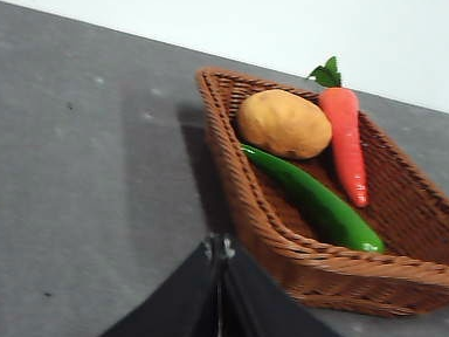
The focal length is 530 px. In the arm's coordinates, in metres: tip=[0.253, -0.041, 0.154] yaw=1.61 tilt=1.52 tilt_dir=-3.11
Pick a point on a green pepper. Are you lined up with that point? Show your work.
Green pepper: at (313, 199)
Spot straight below the gripper: below the image
Error right in the image ≈ 0.110 m
Error up in the image ≈ 0.254 m
Image right, in the arm's axes = (cos(yaw), sin(yaw)) = (cos(1.61), sin(1.61)) = (-0.039, 0.999)
Image up, in the arm's axes = (-sin(yaw), cos(yaw)) = (-0.999, -0.039)
Move = error right × image right + error up × image up = 0.110 × (-0.039, 0.999) + 0.254 × (-0.999, -0.039) = (-0.258, 0.100) m
Goal = tip + move = (0.253, -0.041) + (-0.258, 0.100) = (-0.005, 0.059) m
Length of the move = √((-0.258)² + 0.100²) = 0.277 m
Lined up (within 0.02 m)? 0.277 ≥ 0.02, so no
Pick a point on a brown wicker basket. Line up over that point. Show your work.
Brown wicker basket: at (444, 269)
Spot straight below the gripper: below the image
Error right in the image ≈ 0.170 m
Error up in the image ≈ 0.161 m
Image right, in the arm's axes = (cos(yaw), sin(yaw)) = (cos(1.61), sin(1.61)) = (-0.039, 0.999)
Image up, in the arm's axes = (-sin(yaw), cos(yaw)) = (-0.999, -0.039)
Move = error right × image right + error up × image up = 0.170 × (-0.039, 0.999) + 0.161 × (-0.999, -0.039) = (-0.167, 0.164) m
Goal = tip + move = (0.253, -0.041) + (-0.167, 0.164) = (0.086, 0.123) m
Length of the move = √((-0.167)² + 0.164²) = 0.234 m
Lined up already (within 0.02 m)? 0.234 ≥ 0.02, so no
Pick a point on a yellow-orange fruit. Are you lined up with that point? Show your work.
Yellow-orange fruit: at (283, 123)
Spot straight below the gripper: below the image
Error right in the image ≈ 0.087 m
Error up in the image ≈ 0.348 m
Image right, in the arm's axes = (cos(yaw), sin(yaw)) = (cos(1.61), sin(1.61)) = (-0.039, 0.999)
Image up, in the arm's axes = (-sin(yaw), cos(yaw)) = (-0.999, -0.039)
Move = error right × image right + error up × image up = 0.087 × (-0.039, 0.999) + 0.348 × (-0.999, -0.039) = (-0.351, 0.073) m
Goal = tip + move = (0.253, -0.041) + (-0.351, 0.073) = (-0.098, 0.032) m
Length of the move = √((-0.351)² + 0.073²) = 0.359 m
Lined up (within 0.02 m)? 0.359 ≥ 0.02, so no
